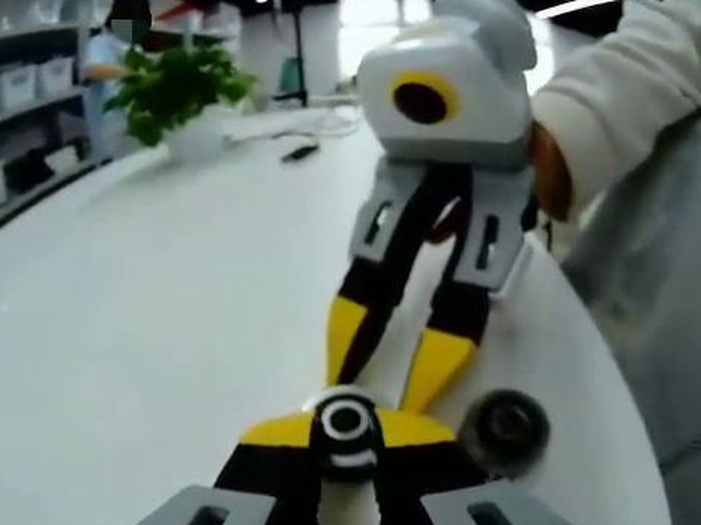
Measured in 3D, the distance from the surface at 347,54 to the surface at 270,473 is 538.3 centimeters.
From the viewpoint of this photo, the surface at 587,288 is 22.6 centimeters away.
Of the surface at 270,473 and the surface at 252,177, the one sitting further away is the surface at 252,177.
The image puts the surface at 347,54 at a depth of 428.7 centimeters.
A string stretched from the surface at 252,177 to the surface at 587,288 would measure 48.6 centimeters.
From the viewpoint of this photo, the surface at 143,308 is 21.4 centimeters away.
As the crow flies, the surface at 352,249 to the surface at 143,308 is 17.6 centimeters.
Looking at the surface at 352,249 and the surface at 249,5, what sits nearer the lens is the surface at 352,249.
